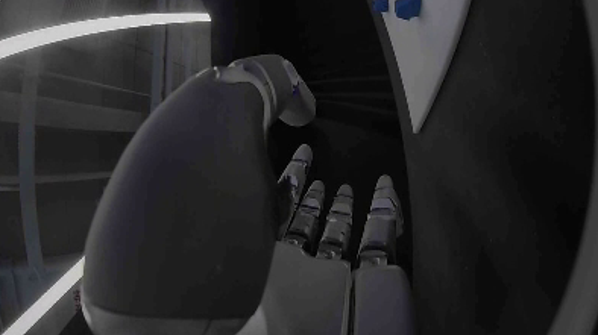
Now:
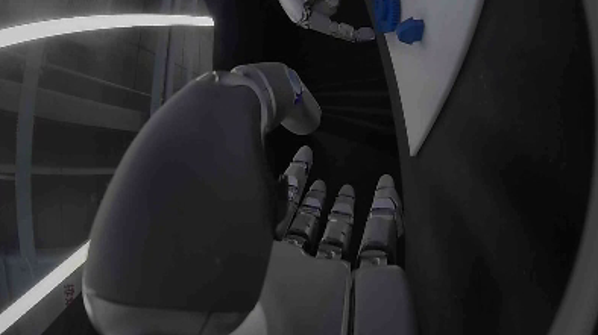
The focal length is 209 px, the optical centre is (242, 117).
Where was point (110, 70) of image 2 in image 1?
[108, 73]
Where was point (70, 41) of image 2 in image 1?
[67, 48]
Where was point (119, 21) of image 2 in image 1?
[115, 24]
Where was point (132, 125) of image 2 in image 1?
[133, 126]
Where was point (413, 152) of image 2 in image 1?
[416, 129]
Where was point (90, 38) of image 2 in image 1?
[87, 43]
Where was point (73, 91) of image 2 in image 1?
[73, 97]
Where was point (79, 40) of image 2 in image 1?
[76, 45]
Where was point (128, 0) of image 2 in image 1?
[123, 2]
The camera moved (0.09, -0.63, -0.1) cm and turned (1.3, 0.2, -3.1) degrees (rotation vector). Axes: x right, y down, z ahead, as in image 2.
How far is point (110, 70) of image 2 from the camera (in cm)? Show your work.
In image 1: (108, 73)
Lens distortion: too large to triangulate
Depth by eye ≈ 202.7 cm
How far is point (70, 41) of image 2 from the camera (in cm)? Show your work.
In image 1: (67, 48)
Lens distortion: too large to triangulate
Depth by eye ≈ 163.6 cm
